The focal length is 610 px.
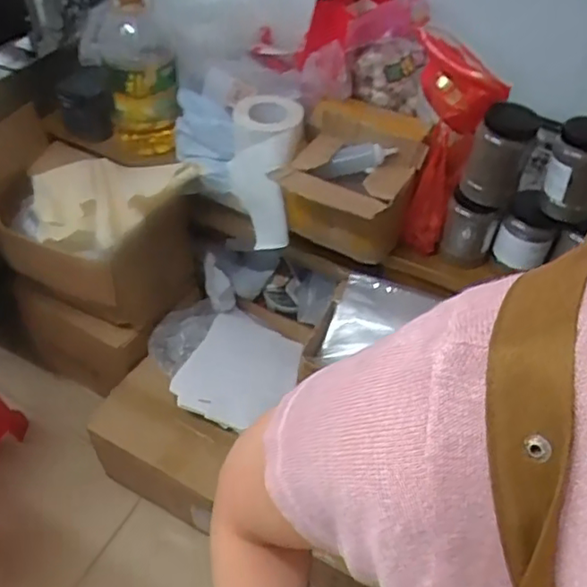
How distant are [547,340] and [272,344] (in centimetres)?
127.6

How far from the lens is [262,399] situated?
4.720ft

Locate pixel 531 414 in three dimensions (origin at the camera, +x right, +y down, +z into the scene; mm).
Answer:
(83, 42, 214)

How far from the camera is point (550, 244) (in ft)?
3.543

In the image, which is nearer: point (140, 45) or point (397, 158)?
point (397, 158)

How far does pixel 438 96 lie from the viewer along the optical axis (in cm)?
106.5

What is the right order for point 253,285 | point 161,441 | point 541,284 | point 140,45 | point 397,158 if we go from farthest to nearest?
point 253,285 > point 161,441 > point 140,45 > point 397,158 > point 541,284

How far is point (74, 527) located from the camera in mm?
1566

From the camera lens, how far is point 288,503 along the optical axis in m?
0.314

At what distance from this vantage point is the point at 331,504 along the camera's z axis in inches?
10.85

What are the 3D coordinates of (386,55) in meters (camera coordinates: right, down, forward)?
(0.179, -0.459, 1.181)

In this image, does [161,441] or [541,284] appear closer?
[541,284]

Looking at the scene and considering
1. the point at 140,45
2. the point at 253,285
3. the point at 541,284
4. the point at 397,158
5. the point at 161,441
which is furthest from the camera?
the point at 253,285

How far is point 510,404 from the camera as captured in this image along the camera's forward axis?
0.715 feet

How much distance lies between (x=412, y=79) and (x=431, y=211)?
0.856 feet

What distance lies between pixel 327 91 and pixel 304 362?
1.673 feet

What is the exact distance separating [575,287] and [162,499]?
1447mm

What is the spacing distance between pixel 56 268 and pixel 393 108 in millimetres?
806

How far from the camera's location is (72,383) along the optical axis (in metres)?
1.894

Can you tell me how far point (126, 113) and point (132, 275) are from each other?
37.1cm

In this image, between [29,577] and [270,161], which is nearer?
[270,161]

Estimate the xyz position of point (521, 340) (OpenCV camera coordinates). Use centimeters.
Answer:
(8.3, 1.7, 22.2)

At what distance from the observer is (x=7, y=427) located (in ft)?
5.308
